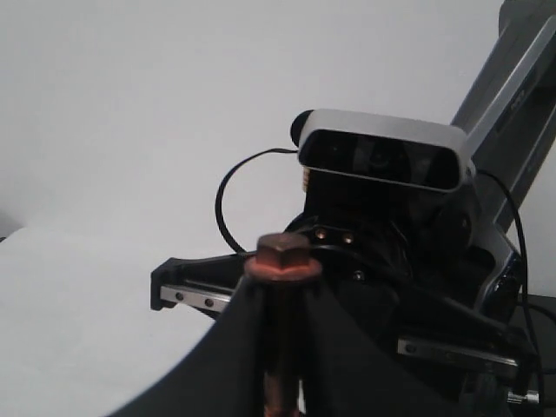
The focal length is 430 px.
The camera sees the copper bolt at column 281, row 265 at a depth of 10.0 cm.
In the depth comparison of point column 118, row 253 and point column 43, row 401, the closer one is point column 43, row 401.
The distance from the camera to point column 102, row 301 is 57.2 cm.
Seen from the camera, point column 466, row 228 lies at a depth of 30.0 cm.
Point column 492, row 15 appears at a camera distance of 63.6 cm.
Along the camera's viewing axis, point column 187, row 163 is 74.1 cm out.
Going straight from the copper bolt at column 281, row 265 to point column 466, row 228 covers 23.8 cm.
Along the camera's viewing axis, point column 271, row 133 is 71.3 cm out.
